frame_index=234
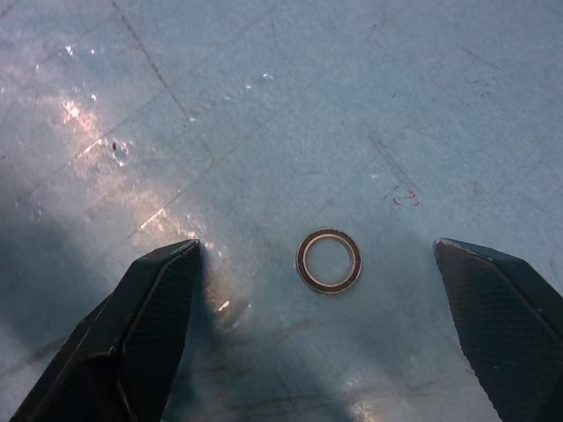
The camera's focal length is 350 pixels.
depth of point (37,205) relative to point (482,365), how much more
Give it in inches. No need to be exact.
Just about 1 inch.
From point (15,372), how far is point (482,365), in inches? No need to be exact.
That's roughly 5 inches.
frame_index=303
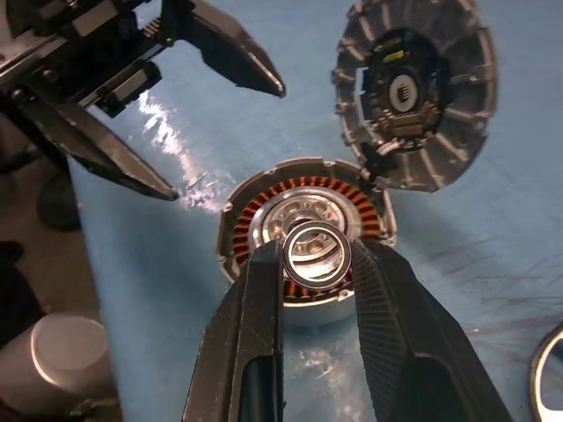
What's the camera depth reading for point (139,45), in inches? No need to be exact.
It's roughly 7 inches from the lens.
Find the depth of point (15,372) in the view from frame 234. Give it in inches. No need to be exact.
It's about 4 inches away.
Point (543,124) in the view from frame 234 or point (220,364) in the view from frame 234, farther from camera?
That would be point (543,124) in the view from frame 234.
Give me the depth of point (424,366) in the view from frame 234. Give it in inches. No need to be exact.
Its depth is about 4 inches.
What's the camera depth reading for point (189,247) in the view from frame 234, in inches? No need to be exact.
I'd estimate 4 inches.
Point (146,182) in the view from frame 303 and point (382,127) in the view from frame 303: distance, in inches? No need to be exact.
Looks like 5 inches.
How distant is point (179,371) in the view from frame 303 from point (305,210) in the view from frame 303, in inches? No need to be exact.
Roughly 4 inches in a straight line.
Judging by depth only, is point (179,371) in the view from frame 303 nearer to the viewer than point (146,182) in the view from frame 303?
no
